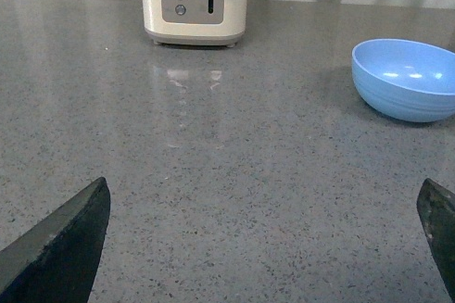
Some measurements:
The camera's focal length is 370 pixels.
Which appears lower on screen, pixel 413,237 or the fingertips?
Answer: Pixel 413,237.
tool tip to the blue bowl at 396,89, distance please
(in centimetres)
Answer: 30.3 cm.
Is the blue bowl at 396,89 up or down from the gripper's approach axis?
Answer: Down.
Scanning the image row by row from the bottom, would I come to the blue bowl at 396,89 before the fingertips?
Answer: No.
